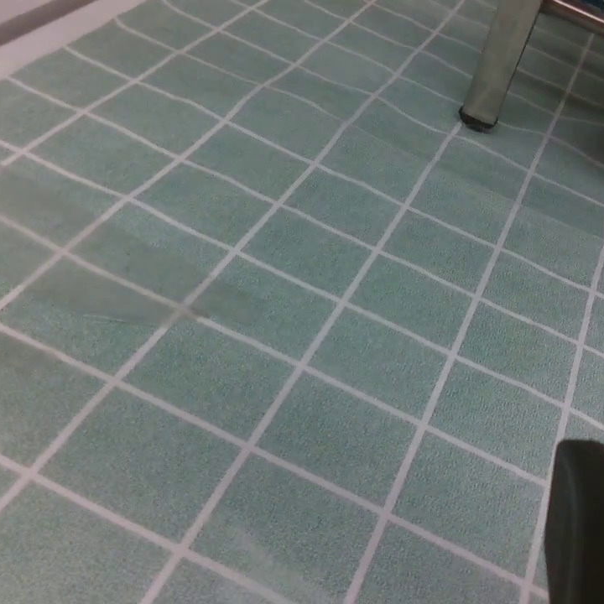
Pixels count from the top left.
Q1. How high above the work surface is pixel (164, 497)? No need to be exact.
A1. About 0 centimetres.

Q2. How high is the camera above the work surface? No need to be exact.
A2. About 18 centimetres.

